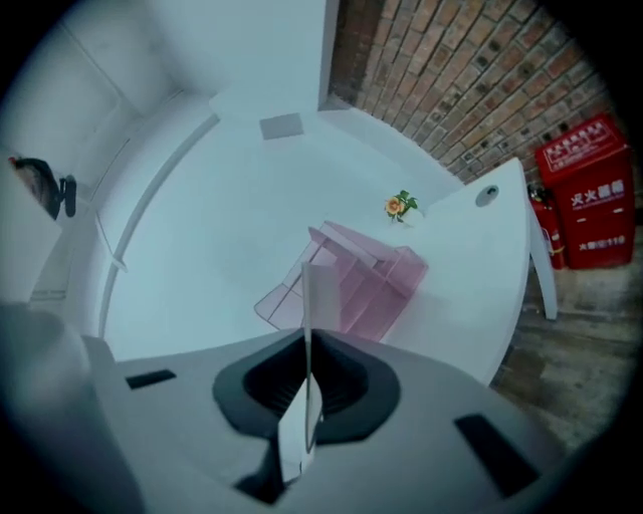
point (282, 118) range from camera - 601 mm
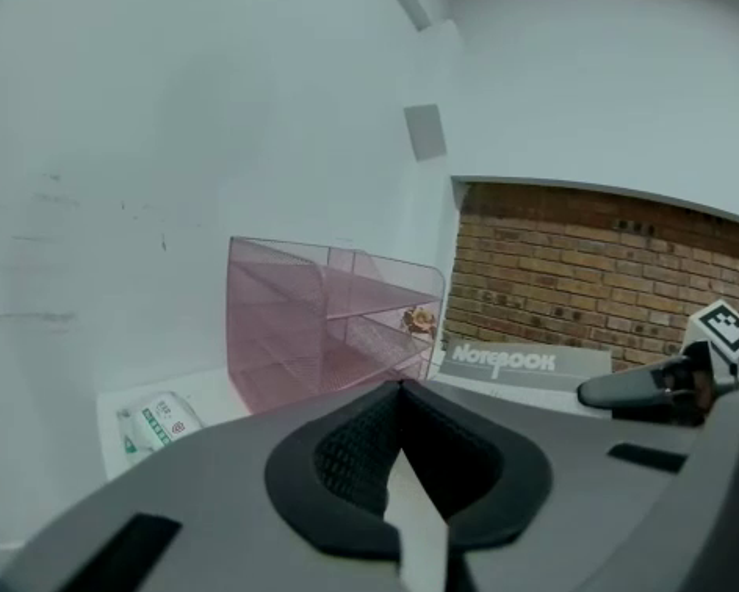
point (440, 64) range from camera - 634 mm
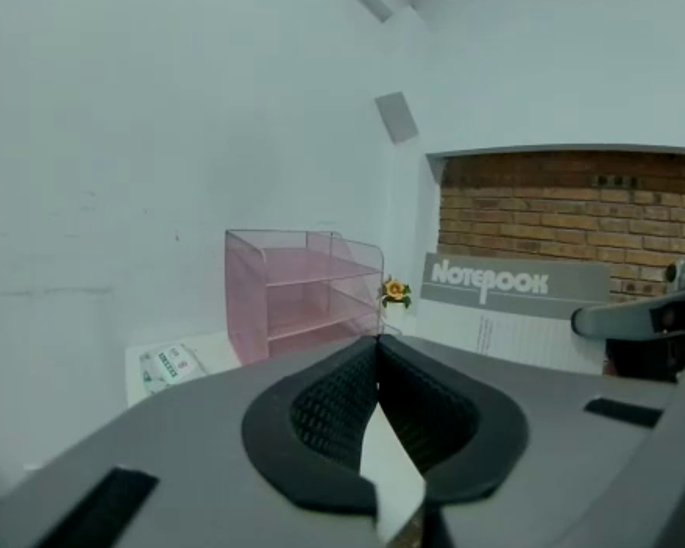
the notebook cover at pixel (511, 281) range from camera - 202 mm
